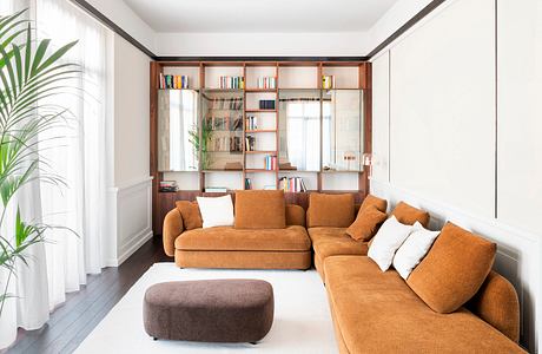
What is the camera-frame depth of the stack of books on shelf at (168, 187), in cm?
644.9
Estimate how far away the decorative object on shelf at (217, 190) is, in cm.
644.5
